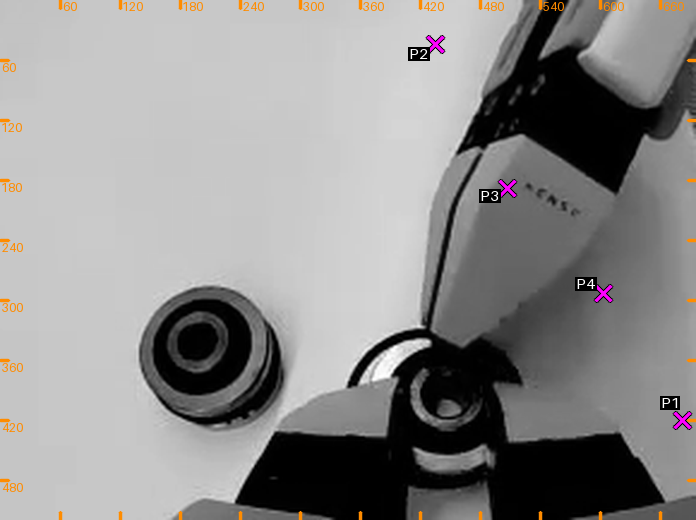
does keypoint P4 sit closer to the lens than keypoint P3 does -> No
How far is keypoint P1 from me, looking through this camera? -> 13.0 centimeters
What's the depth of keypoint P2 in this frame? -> 25.6 centimeters
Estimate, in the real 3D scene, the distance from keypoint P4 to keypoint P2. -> 16.7 centimeters
